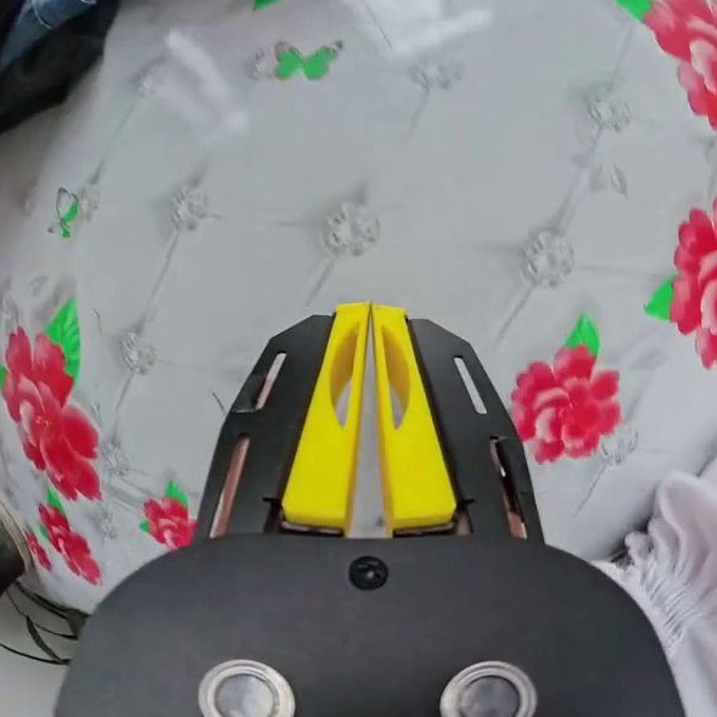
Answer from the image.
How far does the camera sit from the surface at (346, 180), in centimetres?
17 centimetres.
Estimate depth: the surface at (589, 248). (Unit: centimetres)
16 centimetres.
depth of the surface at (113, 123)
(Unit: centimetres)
18 centimetres.
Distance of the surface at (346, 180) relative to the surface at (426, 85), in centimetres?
7 centimetres.
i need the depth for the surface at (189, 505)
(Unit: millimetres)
235 millimetres.
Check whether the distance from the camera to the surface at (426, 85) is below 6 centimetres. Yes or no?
No.
